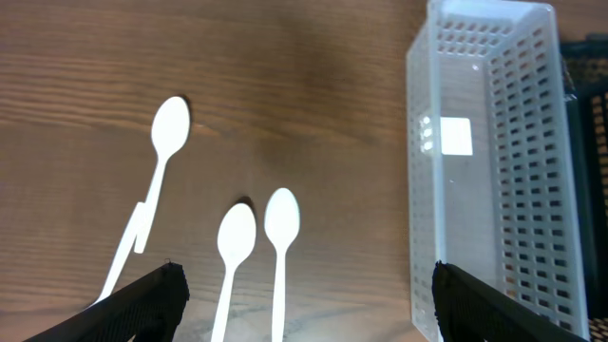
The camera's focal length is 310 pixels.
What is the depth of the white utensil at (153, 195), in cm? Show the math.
Physical size ~ 17.1 cm
Endpoints: (139, 253), (178, 97)
Size in the image = sqrt((178 - 139)**2 + (253 - 97)**2) = 161 px
Depth = focal length * physical size / size in the image = 310 * 17.1 / 161 = 32.9 cm
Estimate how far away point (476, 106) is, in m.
0.377
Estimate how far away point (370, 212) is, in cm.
34.9
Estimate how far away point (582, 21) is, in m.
0.414
